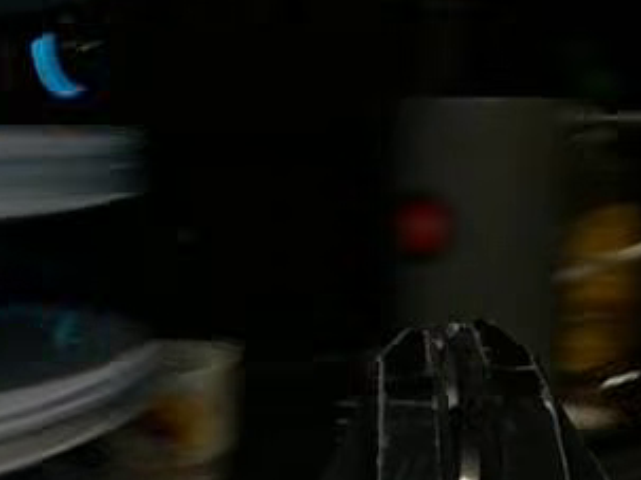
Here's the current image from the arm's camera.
Which of the surface at (504, 432) and the surface at (582, 375) is the camera farther from? Reply in plain English. Of the surface at (504, 432) and the surface at (582, 375), the one sitting further away is the surface at (582, 375).
In terms of distance from the camera, does the surface at (614, 352) exceed the surface at (182, 462)? Write 1 for yes and 0 for no. 1
depth of the surface at (210, 392)
Reply in plain English. Along the camera's viewing axis, the surface at (210, 392) is 47.8 cm out.
Need depth of the surface at (584, 326) from the camera. Reply in plain English. The camera depth at the surface at (584, 326) is 61.9 cm.
In this picture, how far from the camera is the surface at (225, 451)? Reply in plain English. The camera depth at the surface at (225, 451) is 49.9 cm.
Find the distance between the surface at (504, 432) and the surface at (210, 392). Reply in plain English. The distance separating the surface at (504, 432) and the surface at (210, 392) is roughly 41.3 cm.
Give the 3D distance separating the surface at (614, 352) and the surface at (182, 462). Reply in plain English. The actual distance between the surface at (614, 352) and the surface at (182, 462) is close to 33.6 cm.
